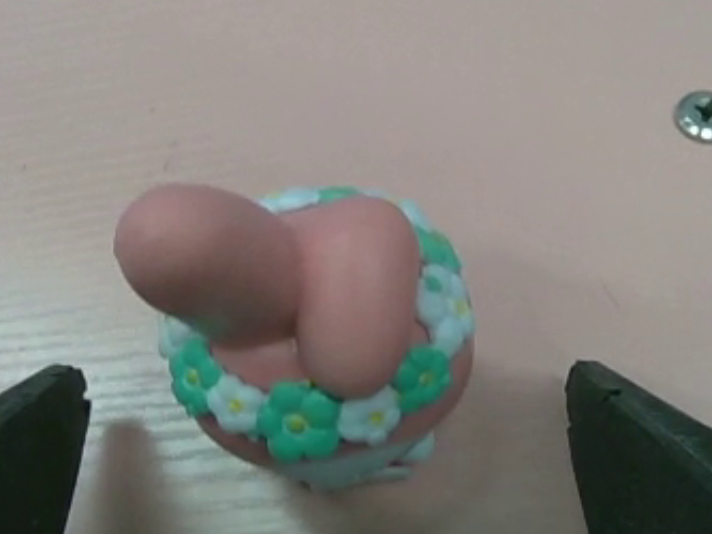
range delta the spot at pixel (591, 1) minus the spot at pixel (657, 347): 4 centimeters
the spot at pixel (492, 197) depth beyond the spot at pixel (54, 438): 4 centimeters
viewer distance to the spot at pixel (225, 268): 9 centimeters
